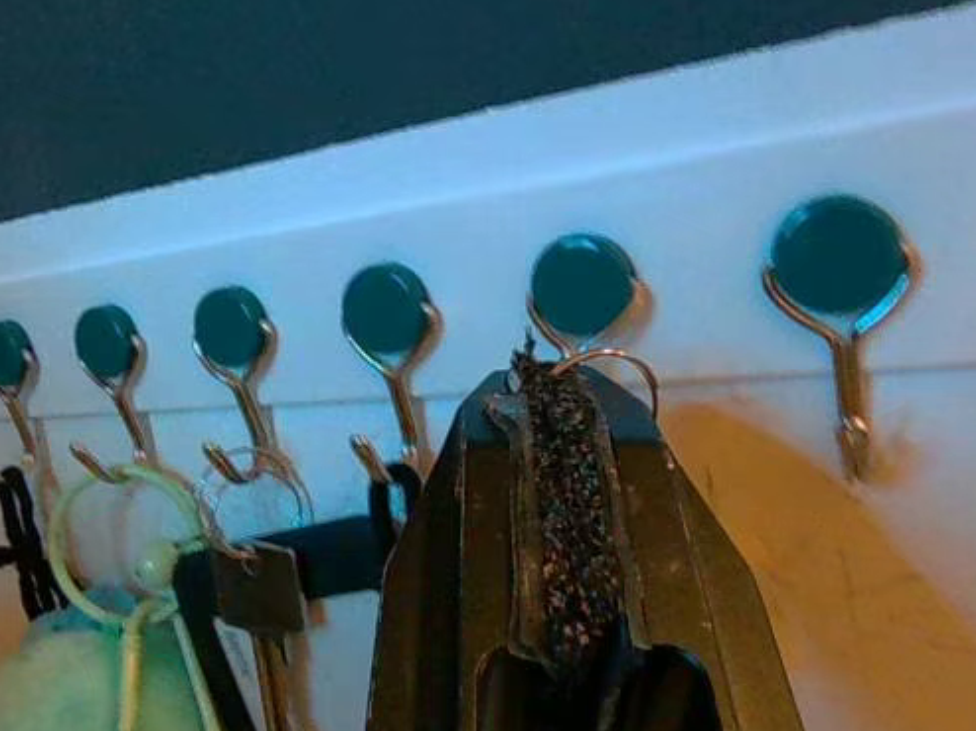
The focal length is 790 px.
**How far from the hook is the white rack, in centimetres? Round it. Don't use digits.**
Six centimetres.

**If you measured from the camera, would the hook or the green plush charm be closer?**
The hook.

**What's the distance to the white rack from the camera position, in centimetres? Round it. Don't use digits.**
Twelve centimetres.

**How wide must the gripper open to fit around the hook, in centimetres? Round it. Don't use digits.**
Two centimetres.

